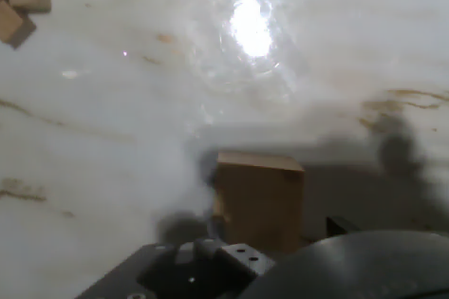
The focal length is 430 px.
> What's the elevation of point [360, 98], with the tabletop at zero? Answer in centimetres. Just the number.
0.0
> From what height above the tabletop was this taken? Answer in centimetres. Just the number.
28.8
